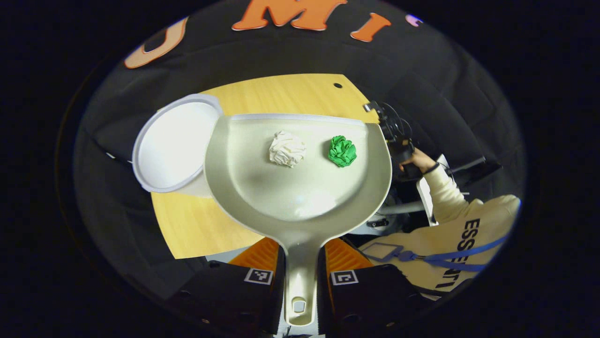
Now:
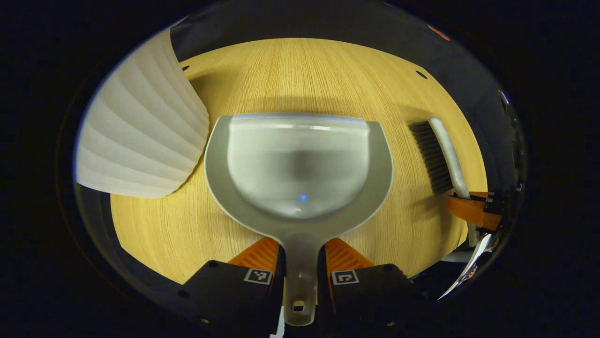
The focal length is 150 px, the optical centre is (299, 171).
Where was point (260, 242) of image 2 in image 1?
on the gripper
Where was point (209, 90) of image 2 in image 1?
hidden
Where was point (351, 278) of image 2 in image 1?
on the gripper
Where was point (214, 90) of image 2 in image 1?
hidden
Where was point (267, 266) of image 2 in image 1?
on the gripper
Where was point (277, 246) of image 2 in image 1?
on the gripper
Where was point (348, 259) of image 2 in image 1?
on the gripper
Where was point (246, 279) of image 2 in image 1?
on the gripper
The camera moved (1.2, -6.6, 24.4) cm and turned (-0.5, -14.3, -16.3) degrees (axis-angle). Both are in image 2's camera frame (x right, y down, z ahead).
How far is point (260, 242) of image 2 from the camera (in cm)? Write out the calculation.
Same point in image 1: it moves with the camera, so can't triangulate
Estimated depth ≈ 10.9 cm
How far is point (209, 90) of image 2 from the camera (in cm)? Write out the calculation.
Same point in image 1: hidden, so can't triangulate
Estimated depth ≈ 18.9 cm
